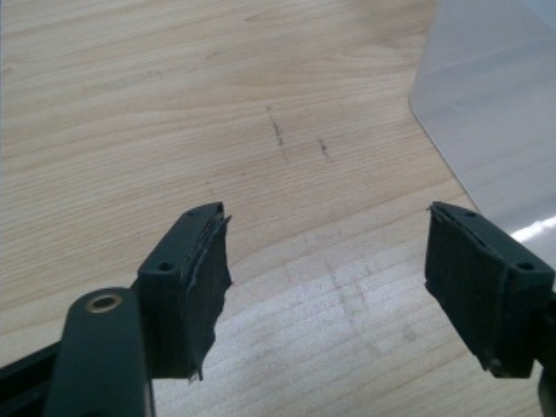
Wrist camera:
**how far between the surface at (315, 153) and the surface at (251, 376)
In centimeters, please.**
11.4 centimeters

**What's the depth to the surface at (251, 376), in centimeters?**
15.4 centimeters

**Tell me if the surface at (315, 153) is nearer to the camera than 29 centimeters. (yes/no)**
yes

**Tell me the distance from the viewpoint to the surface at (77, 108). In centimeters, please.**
22.6 centimeters

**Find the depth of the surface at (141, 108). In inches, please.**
8.8 inches

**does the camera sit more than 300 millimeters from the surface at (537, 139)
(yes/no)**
no

